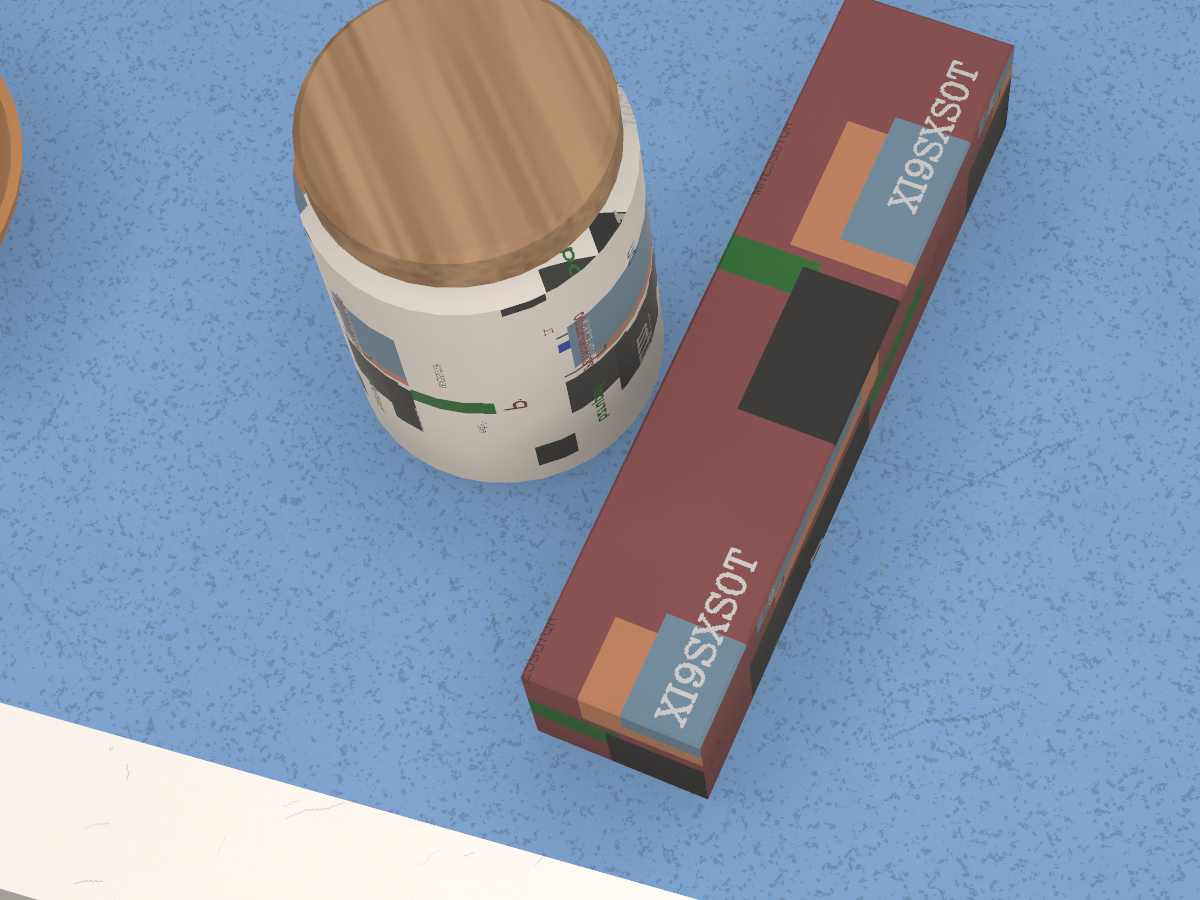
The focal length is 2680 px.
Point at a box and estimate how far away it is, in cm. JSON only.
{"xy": [771, 397], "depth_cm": 65.0}
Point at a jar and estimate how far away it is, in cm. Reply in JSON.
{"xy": [482, 231], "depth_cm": 58.6}
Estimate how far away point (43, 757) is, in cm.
30.0
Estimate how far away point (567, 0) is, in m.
0.752
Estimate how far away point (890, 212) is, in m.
0.669
